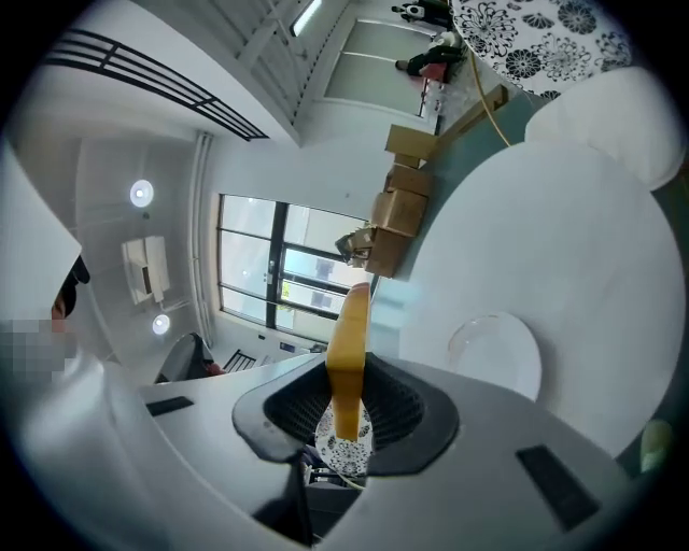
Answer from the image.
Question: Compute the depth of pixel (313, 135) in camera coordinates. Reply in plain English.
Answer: The distance between the camera and pixel (313, 135) comes out to 2.63 m.

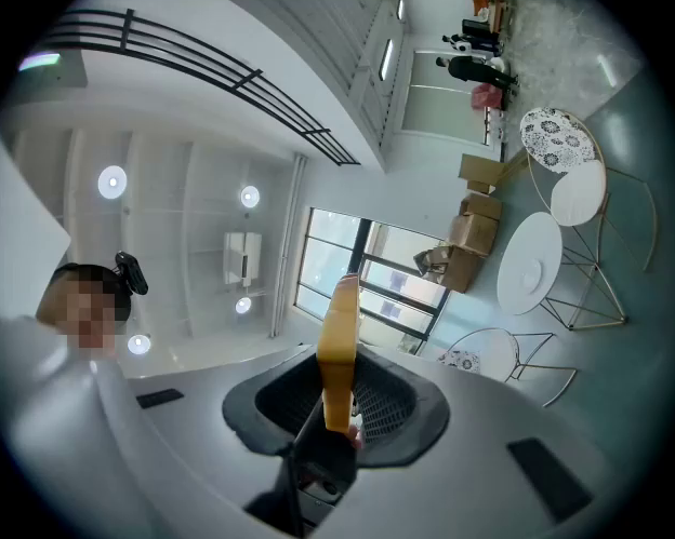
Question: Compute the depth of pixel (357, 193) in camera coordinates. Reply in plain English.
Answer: The distance between the camera and pixel (357, 193) comes out to 3.94 m.

